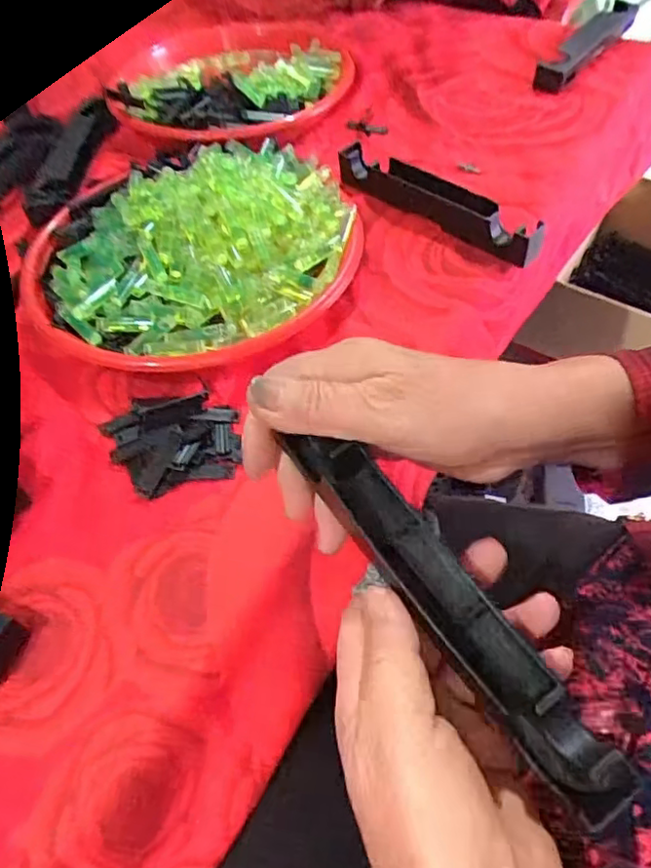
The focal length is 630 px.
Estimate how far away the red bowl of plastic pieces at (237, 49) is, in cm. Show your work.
Endpoints: (105, 91), (355, 76)
Actual span ≈ 25.1 cm
Span in the image = √((355 − 105)² + (91 − 76)²) = 250 px
Depth = focal length × actual span ÷ span in the image = 630 × 25.1 ÷ 250 = 63.3 cm
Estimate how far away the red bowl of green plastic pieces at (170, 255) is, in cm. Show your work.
Endpoints: (31, 319), (353, 206)
Actual span ≈ 25.3 cm
Span in the image = √((353 − 31)² + (319 − 206)²) = 341 px
Depth = focal length × actual span ÷ span in the image = 630 × 25.3 ÷ 341 = 46.7 cm
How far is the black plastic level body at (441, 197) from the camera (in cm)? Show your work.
Endpoints: (338, 158), (541, 247)
Actual span ≈ 17.8 cm
Span in the image = √((541 − 338)² + (247 − 158)²) = 222 px
Depth = focal length × actual span ÷ span in the image = 630 × 17.8 ÷ 222 = 50.5 cm
